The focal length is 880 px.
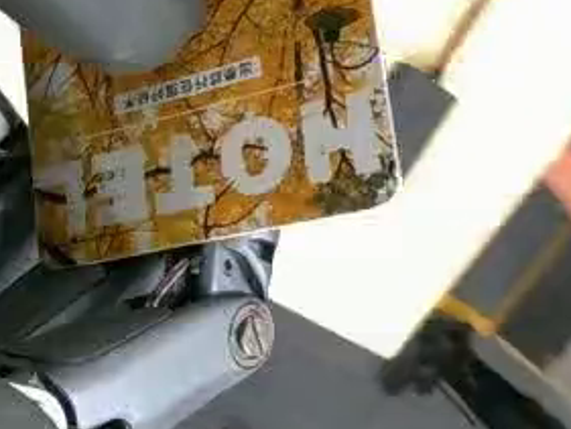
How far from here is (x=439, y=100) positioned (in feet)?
1.574

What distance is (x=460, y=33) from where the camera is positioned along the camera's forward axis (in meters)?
0.485

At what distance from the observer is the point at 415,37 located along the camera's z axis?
0.467 meters

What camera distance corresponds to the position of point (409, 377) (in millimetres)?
2326

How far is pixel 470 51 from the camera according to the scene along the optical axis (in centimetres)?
50.1

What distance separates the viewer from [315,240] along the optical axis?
51.5 centimetres

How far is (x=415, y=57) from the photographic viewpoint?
476 mm

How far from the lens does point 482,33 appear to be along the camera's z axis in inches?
19.61

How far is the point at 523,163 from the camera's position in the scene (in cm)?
61.0
